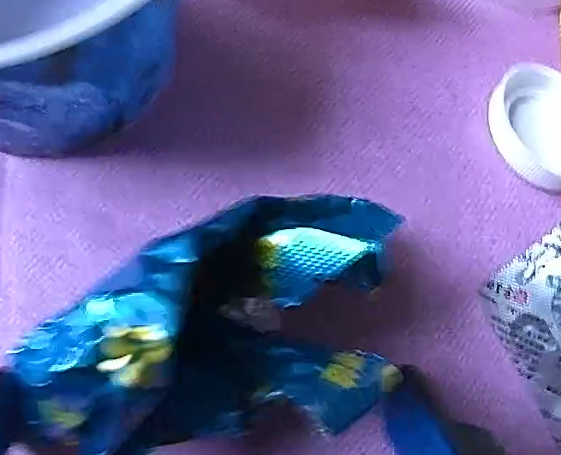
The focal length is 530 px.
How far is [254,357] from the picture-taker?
0.101 m

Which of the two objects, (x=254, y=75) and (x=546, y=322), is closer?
(x=546, y=322)

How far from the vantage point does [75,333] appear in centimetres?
9.0

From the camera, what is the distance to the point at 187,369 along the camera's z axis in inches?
3.91

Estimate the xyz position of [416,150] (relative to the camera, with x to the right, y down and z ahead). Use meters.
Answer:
(0.039, -0.022, 0.146)

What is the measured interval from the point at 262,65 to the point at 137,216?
0.058 metres

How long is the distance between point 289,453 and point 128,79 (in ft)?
0.302

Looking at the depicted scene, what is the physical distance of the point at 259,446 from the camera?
11.1 cm

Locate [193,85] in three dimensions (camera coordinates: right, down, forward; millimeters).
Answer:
(-24, -40, 142)

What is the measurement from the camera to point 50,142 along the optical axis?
4.70 inches

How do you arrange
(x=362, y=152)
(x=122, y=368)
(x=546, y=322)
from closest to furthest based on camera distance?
(x=122, y=368)
(x=546, y=322)
(x=362, y=152)

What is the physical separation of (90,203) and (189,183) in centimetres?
2.6

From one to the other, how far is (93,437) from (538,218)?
0.132m

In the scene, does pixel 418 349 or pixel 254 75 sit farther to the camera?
pixel 254 75

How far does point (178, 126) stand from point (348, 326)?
0.222 feet

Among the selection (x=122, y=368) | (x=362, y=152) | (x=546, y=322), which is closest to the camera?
(x=122, y=368)

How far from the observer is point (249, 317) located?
0.107 metres

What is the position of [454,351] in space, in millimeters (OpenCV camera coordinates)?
(45, 30, 126)

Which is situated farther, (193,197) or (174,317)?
(193,197)

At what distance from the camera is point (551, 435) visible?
121mm

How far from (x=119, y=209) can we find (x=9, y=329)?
0.132 ft

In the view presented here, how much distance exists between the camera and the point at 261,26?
0.506ft

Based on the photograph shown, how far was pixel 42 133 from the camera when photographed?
0.376 feet
